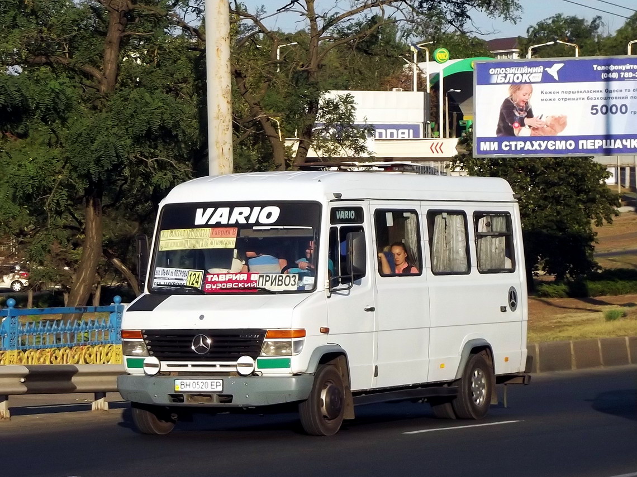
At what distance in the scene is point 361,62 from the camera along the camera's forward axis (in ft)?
74.4

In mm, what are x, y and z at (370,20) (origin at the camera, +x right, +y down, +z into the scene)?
(1073, -4534, 21938)

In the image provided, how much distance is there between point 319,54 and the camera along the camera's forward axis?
21.1m

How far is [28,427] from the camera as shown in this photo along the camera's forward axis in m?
10.5

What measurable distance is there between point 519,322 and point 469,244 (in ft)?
4.30

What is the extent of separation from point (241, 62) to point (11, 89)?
5.35 metres

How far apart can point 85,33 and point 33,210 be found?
3.36 meters

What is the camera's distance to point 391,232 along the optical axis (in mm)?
10258

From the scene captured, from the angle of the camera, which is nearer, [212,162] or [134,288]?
[212,162]

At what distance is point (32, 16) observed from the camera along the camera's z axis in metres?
17.8

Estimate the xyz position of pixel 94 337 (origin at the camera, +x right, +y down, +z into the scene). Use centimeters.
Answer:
(-318, 140, 1498)

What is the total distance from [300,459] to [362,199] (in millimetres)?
2750

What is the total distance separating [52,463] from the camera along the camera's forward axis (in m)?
8.14

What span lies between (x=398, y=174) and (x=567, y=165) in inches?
953

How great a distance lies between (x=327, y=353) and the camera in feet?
30.3

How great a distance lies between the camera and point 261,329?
880 centimetres

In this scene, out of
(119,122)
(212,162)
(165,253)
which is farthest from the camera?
(119,122)

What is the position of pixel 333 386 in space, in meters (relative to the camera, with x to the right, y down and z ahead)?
(0.13, 1.29, 9.24)

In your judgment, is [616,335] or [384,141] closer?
[616,335]

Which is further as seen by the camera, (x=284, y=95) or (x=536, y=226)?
(x=536, y=226)

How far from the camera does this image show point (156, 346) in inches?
362

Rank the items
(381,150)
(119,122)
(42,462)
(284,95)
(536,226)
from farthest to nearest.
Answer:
(381,150) > (536,226) > (284,95) > (119,122) > (42,462)

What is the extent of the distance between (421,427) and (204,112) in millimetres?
9302
